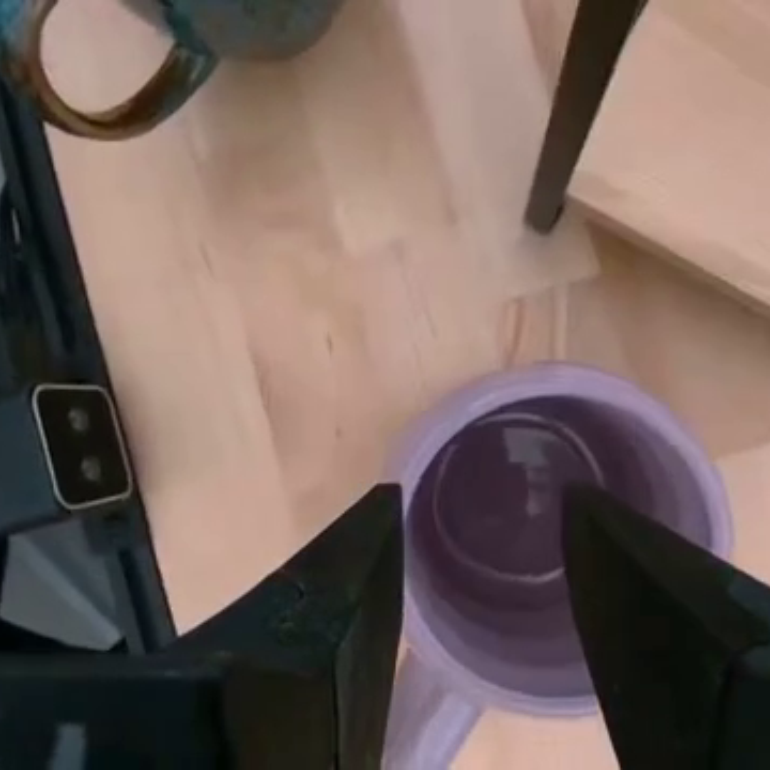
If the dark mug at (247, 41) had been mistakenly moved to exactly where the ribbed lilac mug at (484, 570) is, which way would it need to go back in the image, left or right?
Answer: left
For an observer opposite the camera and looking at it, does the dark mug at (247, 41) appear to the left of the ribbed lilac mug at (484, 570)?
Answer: no
